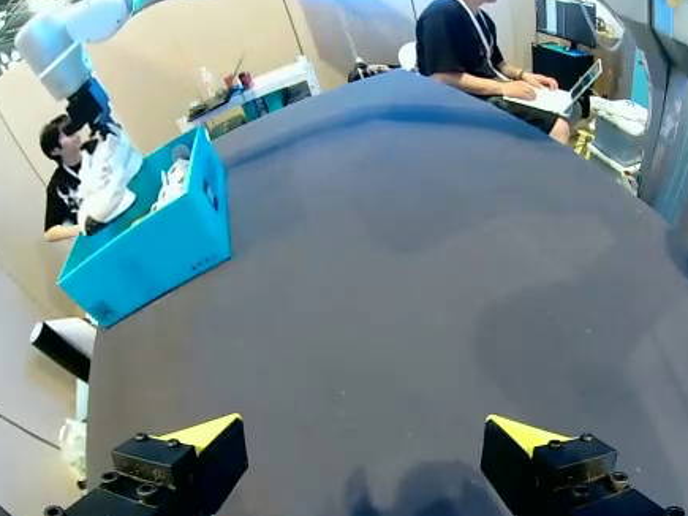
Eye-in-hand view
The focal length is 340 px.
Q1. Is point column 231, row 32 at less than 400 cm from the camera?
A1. Yes.

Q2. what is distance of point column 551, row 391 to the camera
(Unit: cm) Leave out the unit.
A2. 25.8

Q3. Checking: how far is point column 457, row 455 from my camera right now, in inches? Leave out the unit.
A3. 9.8

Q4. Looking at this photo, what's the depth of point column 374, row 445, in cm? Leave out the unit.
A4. 27.6

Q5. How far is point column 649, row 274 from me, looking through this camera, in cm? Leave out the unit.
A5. 29.8

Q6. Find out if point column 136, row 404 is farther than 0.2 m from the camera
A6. Yes.

